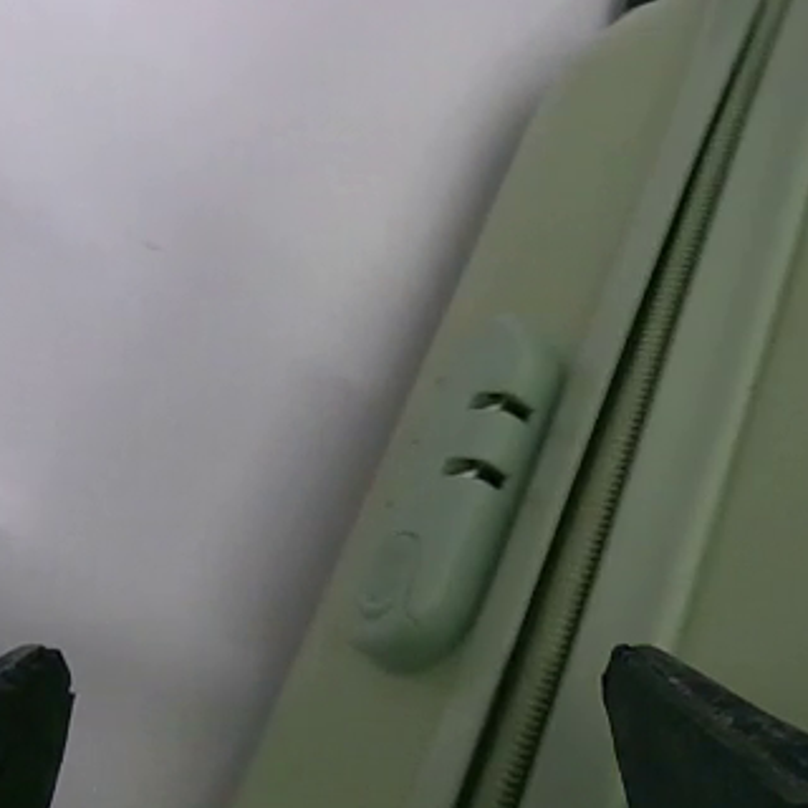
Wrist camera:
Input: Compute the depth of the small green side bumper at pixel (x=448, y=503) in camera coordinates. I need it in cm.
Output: 18.9
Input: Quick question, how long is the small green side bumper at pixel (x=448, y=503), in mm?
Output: 73
